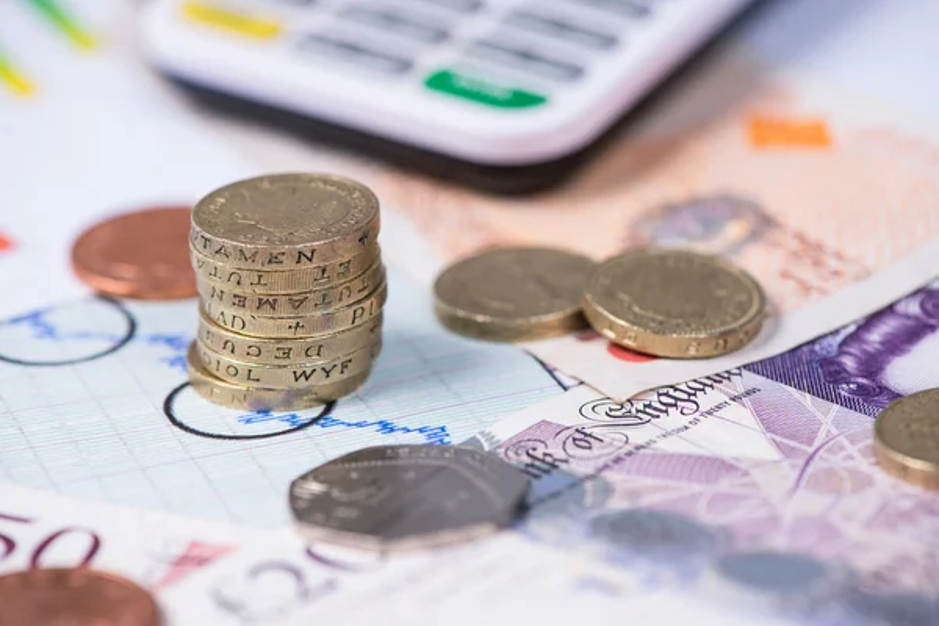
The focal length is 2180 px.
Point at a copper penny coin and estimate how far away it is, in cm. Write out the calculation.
Location: (138, 255)
Endpoints: (72, 260), (188, 251)
Size in the image = sqrt((188 - 72)^2 + (260 - 251)^2) = 116 px
True size ≈ 1.6 cm
Depth = focal length * true size / size in the image = 2180 * 1.6 / 116 = 30.1 cm
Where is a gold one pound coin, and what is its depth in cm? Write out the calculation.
Location: (673, 304)
Endpoints: (584, 295), (764, 312)
Size in the image = sqrt((764 - 584)^2 + (312 - 295)^2) = 181 px
True size ≈ 2.3 cm
Depth = focal length * true size / size in the image = 2180 * 2.3 / 181 = 27.7 cm
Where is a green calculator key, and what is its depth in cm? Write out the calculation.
Location: (482, 89)
Endpoints: (426, 79), (545, 102)
Size in the image = sqrt((545 - 426)^2 + (102 - 79)^2) = 121 px
True size ≈ 1.8 cm
Depth = focal length * true size / size in the image = 2180 * 1.8 / 121 = 32.4 cm
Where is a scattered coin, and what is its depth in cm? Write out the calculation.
Location: (406, 496)
Endpoints: (290, 503), (528, 487)
Size in the image = sqrt((528 - 290)^2 + (503 - 487)^2) = 239 px
True size ≈ 2.7 cm
Depth = focal length * true size / size in the image = 2180 * 2.7 / 239 = 24.6 cm
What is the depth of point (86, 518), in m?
0.245
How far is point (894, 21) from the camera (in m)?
0.360
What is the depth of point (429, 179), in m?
0.320
